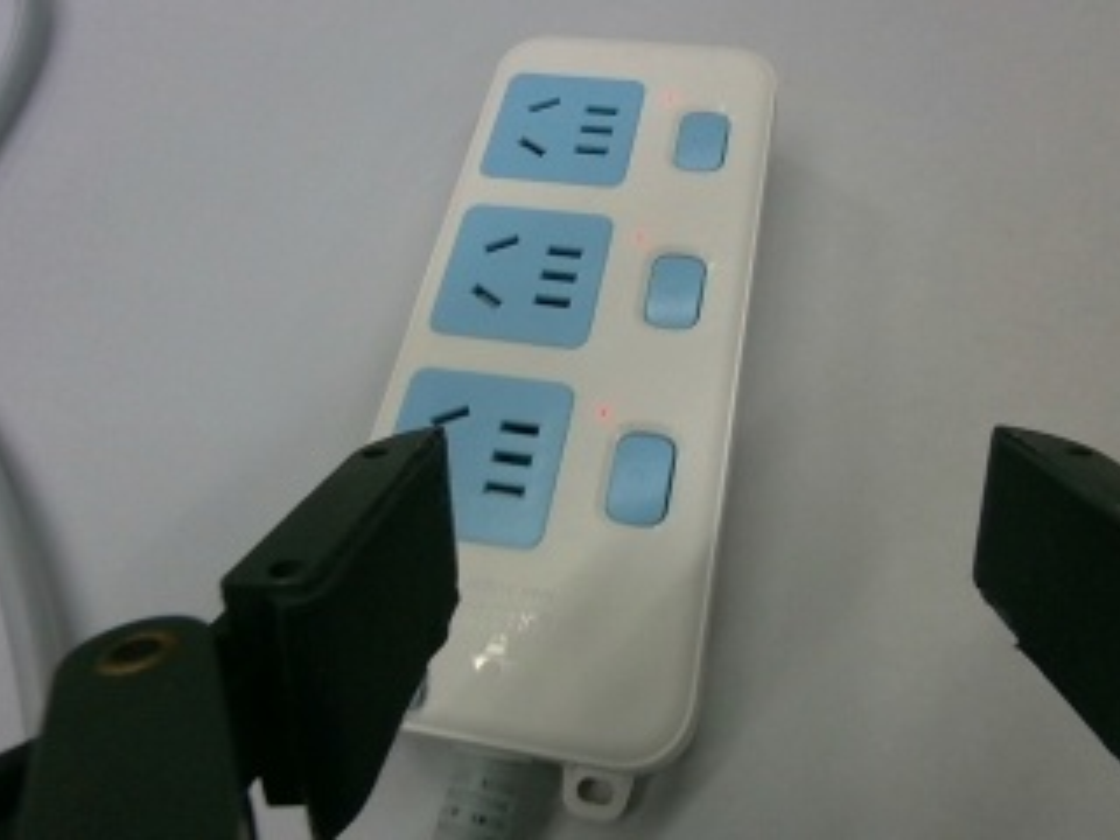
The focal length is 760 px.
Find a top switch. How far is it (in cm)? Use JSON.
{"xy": [701, 148], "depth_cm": 17.6}
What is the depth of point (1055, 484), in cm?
8.4
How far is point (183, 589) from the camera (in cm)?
16.9
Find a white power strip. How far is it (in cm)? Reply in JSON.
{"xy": [568, 362], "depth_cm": 15.4}
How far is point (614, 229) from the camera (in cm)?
16.7
